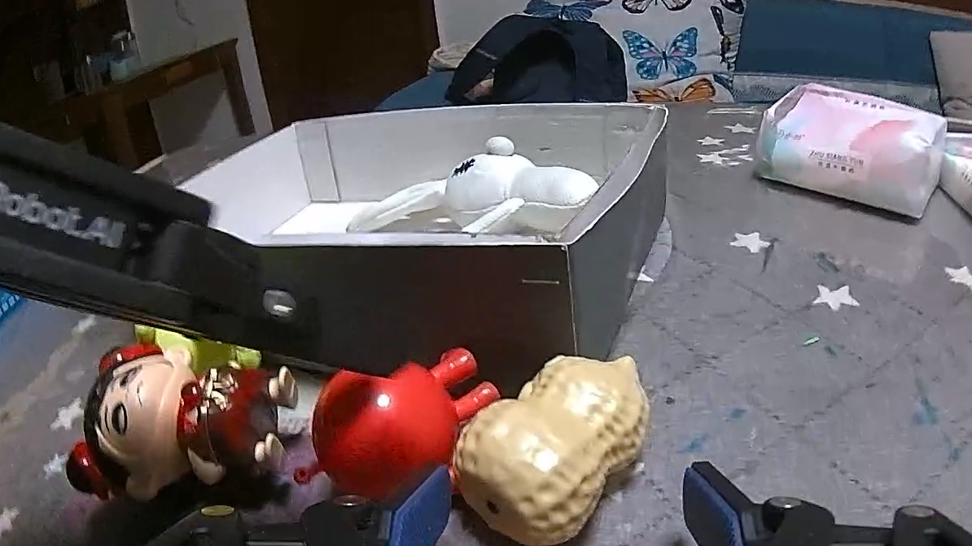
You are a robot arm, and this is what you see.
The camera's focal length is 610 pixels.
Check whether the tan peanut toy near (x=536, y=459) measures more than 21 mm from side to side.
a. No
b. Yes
b
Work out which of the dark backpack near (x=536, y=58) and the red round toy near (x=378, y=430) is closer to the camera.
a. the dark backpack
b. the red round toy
b
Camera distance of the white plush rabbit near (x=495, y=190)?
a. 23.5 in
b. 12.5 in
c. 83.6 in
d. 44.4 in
b
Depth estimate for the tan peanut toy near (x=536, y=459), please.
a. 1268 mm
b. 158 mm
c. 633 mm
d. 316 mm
b
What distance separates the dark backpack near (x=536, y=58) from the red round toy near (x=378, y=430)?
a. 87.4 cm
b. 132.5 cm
b
